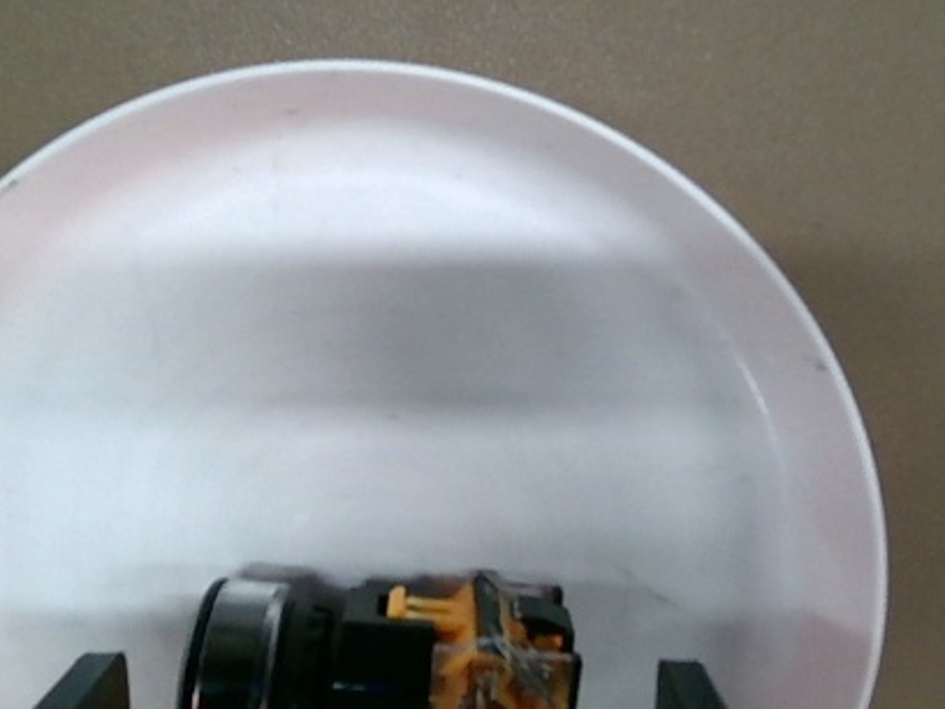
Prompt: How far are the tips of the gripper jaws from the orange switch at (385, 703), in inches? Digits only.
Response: 0.6

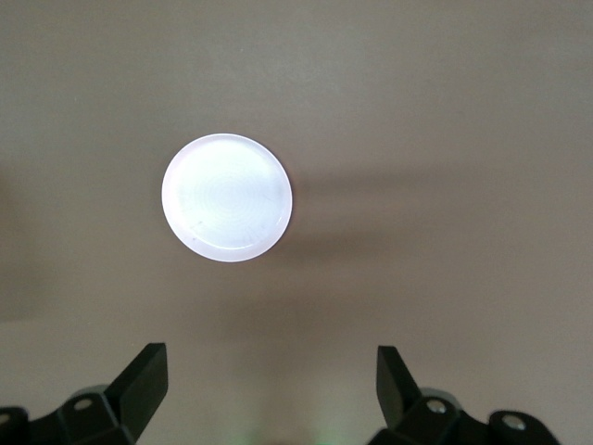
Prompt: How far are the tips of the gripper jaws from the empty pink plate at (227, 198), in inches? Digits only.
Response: 15.1

